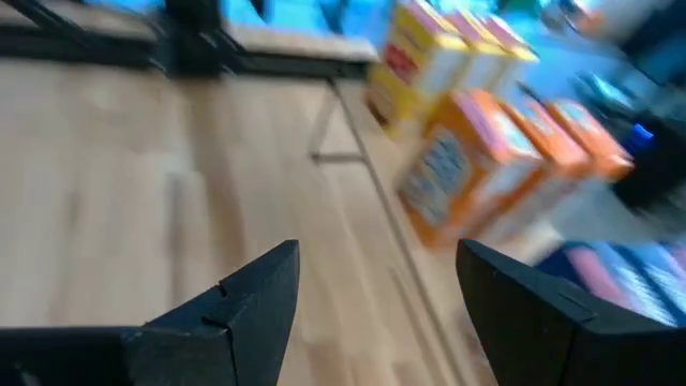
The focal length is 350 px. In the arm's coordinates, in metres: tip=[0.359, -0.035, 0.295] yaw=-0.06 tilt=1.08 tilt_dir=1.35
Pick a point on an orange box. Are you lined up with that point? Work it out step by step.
Orange box: at (477, 160)
Where the gripper would land if lowered vertically: below the image
Gap right in the image ≈ 0.099 m
Gap up in the image ≈ 0.121 m
Image right, in the arm's axes = (cos(yaw), sin(yaw)) = (cos(-0.06), sin(-0.06)) = (0.998, -0.060)
Image up, in the arm's axes = (-sin(yaw), cos(yaw)) = (0.060, 0.998)
Move = gap right × image right + gap up × image up = 0.099 × (0.998, -0.060) + 0.121 × (0.060, 0.998) = (0.106, 0.115) m
Goal = tip + move = (0.359, -0.035) + (0.106, 0.115) = (0.465, 0.080) m
Distance to move = √(0.106² + 0.115²) = 0.156 m
Lined up (within 0.02 m)? 0.156 ≥ 0.02, so no
